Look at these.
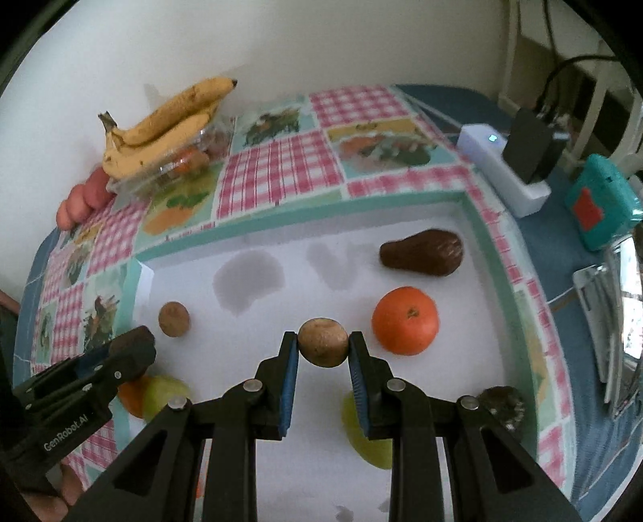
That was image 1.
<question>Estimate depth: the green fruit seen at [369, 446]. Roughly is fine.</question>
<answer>Roughly 100 millimetres</answer>
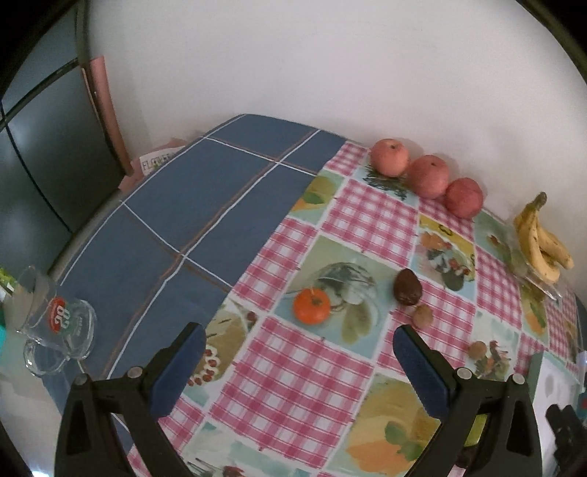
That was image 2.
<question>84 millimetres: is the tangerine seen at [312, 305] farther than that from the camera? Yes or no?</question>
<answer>Yes</answer>
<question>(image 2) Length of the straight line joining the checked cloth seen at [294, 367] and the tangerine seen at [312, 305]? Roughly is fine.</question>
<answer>Roughly 63 millimetres</answer>
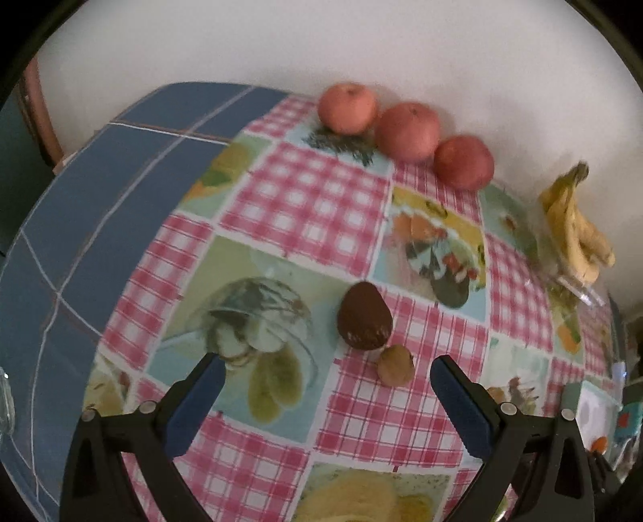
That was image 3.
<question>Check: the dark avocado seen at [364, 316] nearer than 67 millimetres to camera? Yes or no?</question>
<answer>No</answer>
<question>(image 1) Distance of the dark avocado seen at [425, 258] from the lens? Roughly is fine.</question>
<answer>Roughly 142 millimetres</answer>
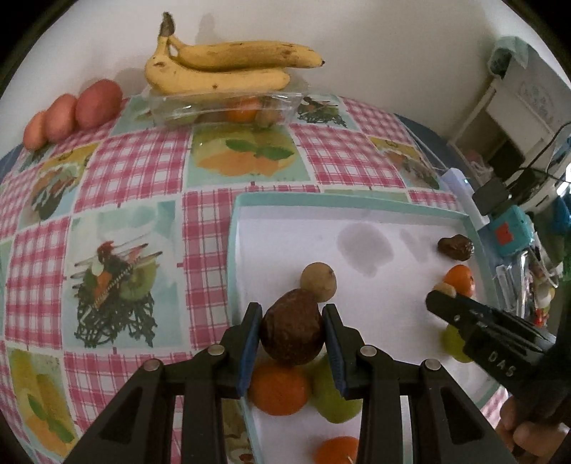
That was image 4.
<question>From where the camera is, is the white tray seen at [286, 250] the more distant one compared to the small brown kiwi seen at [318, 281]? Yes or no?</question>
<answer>Yes</answer>
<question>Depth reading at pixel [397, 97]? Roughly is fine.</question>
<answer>Roughly 343 millimetres</answer>
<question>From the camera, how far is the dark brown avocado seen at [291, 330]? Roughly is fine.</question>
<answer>Roughly 99 millimetres</answer>
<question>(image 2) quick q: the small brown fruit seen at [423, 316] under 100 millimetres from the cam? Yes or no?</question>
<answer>No</answer>
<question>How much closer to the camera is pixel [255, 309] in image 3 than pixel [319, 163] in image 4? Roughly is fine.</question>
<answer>56 millimetres</answer>
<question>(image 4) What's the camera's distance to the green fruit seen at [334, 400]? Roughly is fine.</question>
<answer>Roughly 100 millimetres</answer>
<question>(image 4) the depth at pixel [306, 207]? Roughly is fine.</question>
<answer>Roughly 169 millimetres</answer>
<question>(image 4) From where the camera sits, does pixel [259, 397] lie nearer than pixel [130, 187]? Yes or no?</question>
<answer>Yes</answer>
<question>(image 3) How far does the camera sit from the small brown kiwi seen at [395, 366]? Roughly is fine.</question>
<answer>Roughly 138 millimetres</answer>
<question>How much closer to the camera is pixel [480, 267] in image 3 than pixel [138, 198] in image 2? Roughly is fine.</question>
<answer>95 millimetres</answer>
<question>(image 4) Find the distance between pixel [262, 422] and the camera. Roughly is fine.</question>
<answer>Roughly 109 millimetres</answer>
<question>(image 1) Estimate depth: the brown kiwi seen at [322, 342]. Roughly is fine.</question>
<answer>Roughly 109 millimetres</answer>
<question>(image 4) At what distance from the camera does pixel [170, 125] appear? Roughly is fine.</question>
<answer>Roughly 202 millimetres</answer>
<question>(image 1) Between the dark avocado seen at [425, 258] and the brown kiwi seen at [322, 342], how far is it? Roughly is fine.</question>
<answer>Roughly 82 millimetres</answer>
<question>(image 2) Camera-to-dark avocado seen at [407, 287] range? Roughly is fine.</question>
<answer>Roughly 219 millimetres</answer>
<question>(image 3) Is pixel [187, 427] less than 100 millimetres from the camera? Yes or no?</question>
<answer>Yes</answer>
